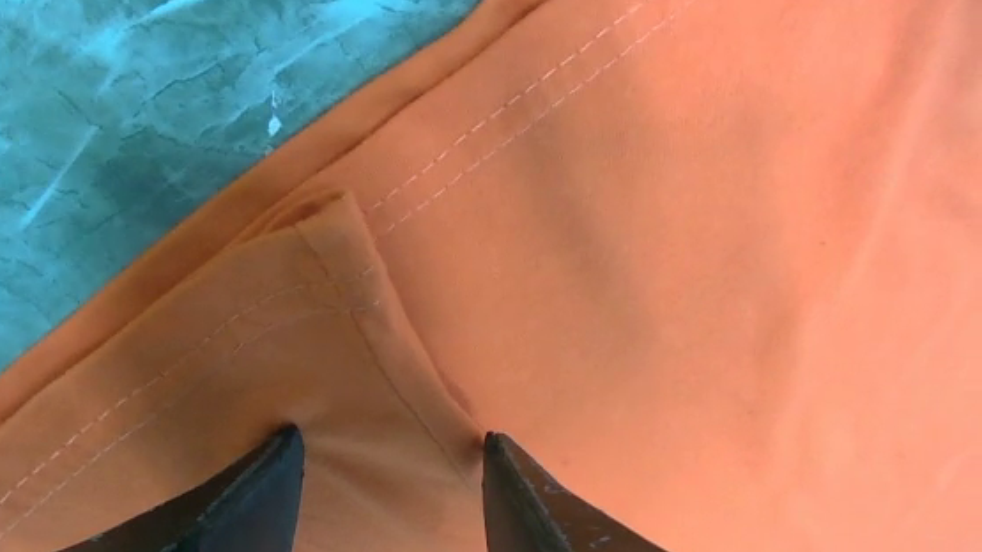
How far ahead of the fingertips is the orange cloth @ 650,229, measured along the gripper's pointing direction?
4.2 cm.

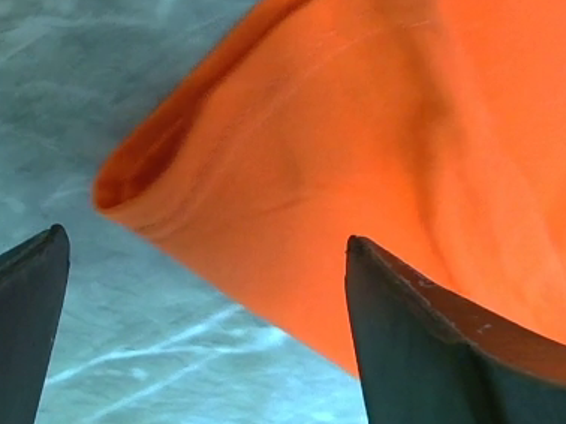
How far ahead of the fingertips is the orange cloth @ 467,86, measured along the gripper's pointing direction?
6.2 cm.

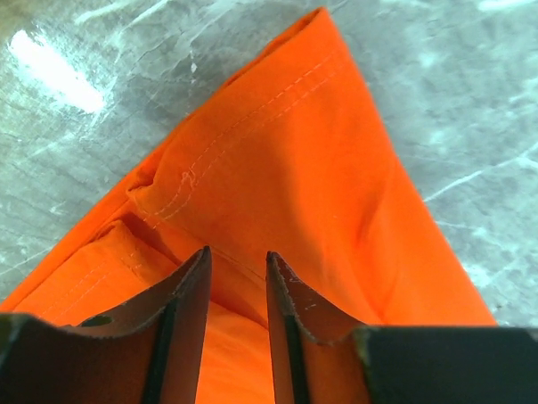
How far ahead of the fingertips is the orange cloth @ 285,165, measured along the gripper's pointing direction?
2.6 cm.

